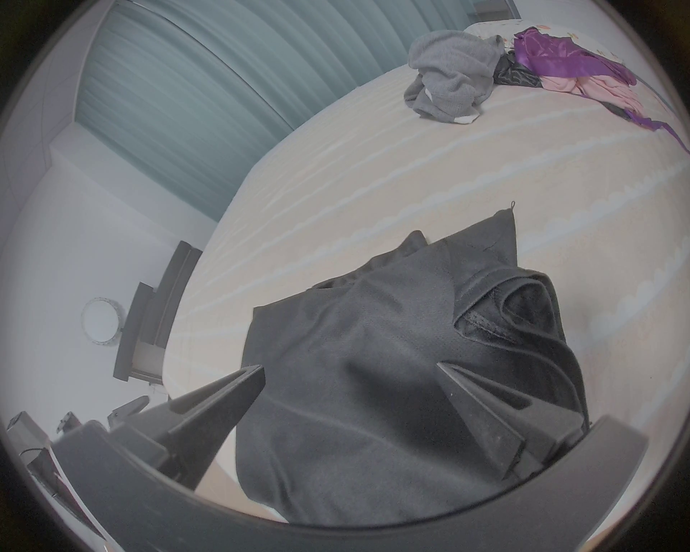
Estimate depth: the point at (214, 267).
The camera is separated from the point at (214, 267) by 509mm.
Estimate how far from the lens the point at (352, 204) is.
Seen from the camera, the point at (352, 204) lies at a depth of 232mm.
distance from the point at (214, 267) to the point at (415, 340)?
A string stretched from the point at (214, 267) to the point at (415, 340) would measure 607mm.
